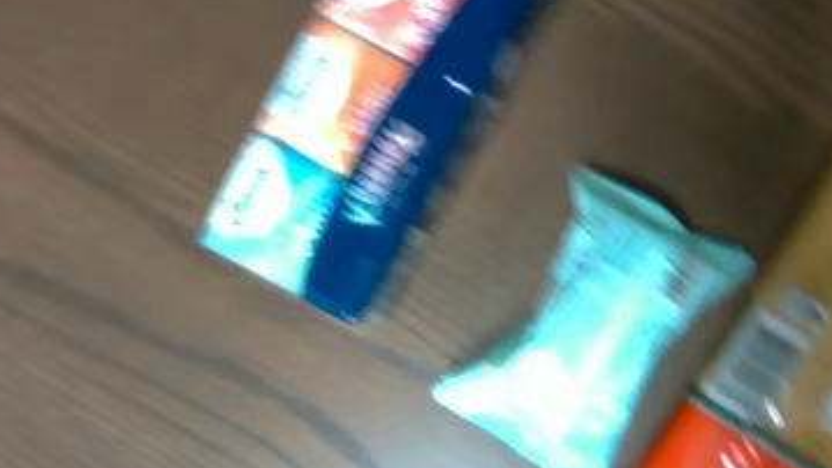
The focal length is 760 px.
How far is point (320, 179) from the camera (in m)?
0.305
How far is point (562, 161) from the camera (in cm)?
35.3
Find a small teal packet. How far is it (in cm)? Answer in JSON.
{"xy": [552, 388], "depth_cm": 32.0}
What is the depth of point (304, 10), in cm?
36.0
